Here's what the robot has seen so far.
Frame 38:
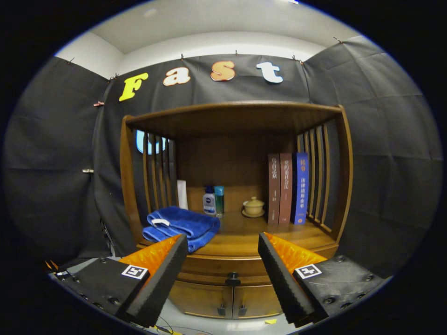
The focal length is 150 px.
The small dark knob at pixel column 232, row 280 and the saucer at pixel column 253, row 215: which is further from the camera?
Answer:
saucer
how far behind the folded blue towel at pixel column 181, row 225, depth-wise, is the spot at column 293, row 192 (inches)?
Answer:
3.4
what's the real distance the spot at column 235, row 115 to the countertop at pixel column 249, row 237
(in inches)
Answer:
14.8
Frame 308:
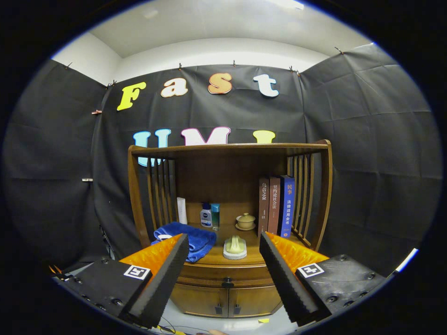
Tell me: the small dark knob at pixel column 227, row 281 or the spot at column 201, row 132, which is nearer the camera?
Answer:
small dark knob at pixel column 227, row 281
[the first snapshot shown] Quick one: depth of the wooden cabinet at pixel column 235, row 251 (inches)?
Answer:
12.3
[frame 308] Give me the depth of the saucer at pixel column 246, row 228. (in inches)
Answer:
23.2
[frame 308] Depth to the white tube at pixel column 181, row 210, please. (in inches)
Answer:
24.9
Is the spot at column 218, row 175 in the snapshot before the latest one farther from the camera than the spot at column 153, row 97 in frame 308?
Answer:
Nope.
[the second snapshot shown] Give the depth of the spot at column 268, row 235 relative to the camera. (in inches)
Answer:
5.0
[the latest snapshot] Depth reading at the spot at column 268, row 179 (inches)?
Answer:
20.8
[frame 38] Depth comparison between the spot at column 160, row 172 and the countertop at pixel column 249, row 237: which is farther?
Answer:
spot at column 160, row 172
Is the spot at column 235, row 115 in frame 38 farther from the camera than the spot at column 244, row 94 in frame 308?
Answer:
Nope.
